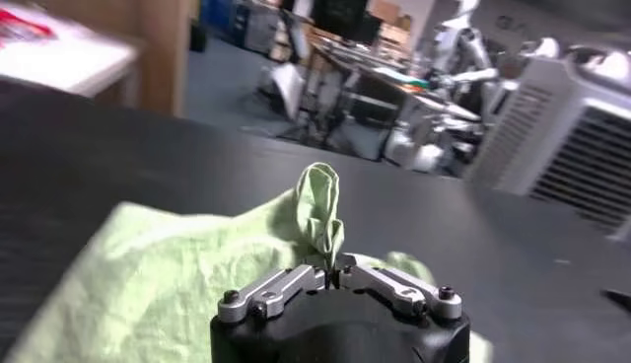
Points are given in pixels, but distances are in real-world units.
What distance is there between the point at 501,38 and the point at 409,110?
15.434ft

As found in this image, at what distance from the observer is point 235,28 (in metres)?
6.222

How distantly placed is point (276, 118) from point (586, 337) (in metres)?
2.972

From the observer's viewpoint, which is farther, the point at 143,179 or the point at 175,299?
the point at 143,179

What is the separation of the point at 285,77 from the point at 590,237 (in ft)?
9.504

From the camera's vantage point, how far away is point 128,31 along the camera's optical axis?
1.202 metres

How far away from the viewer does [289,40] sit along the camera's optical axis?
3637 millimetres

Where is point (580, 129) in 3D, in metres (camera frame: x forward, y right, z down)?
(1.163, 0.959, -0.192)

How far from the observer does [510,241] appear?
0.561m

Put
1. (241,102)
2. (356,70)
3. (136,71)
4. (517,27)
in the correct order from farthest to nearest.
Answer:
(517,27), (241,102), (356,70), (136,71)

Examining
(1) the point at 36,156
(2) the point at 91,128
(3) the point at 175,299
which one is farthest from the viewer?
(2) the point at 91,128

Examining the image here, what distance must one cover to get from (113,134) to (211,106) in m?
2.663

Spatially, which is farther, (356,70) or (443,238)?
(356,70)

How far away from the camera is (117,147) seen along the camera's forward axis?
1.437ft

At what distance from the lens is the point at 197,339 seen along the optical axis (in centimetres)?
22.9

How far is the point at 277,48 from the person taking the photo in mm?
5689

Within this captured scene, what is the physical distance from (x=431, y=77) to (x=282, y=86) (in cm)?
136.0

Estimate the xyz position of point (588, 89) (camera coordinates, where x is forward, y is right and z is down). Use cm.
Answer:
(110.7, 93.9, -32.2)

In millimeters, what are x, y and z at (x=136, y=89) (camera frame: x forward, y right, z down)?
(1066, -596, -309)

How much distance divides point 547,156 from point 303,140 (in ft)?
5.513

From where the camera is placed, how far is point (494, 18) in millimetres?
6549

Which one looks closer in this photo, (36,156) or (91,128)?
(36,156)

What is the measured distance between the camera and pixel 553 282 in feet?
1.596
